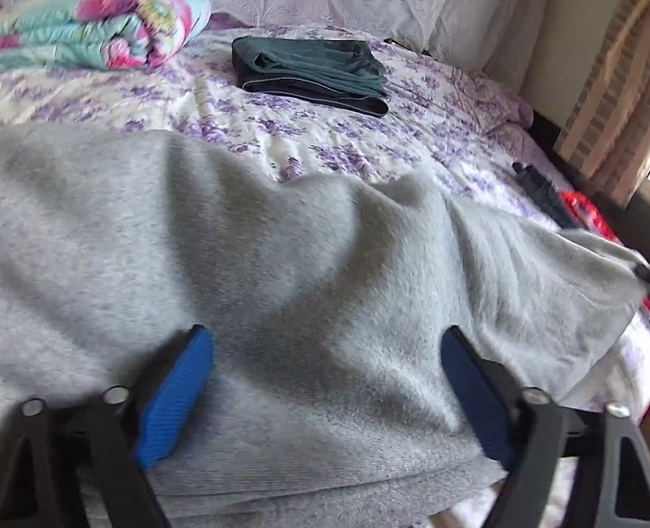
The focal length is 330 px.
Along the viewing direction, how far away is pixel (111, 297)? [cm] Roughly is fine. About 9 centimeters.
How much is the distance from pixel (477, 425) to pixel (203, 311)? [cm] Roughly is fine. About 10 centimeters.
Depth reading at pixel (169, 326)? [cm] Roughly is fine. About 11 centimeters.
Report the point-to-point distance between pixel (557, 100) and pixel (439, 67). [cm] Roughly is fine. About 48 centimeters.
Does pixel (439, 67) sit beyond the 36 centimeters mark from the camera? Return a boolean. True
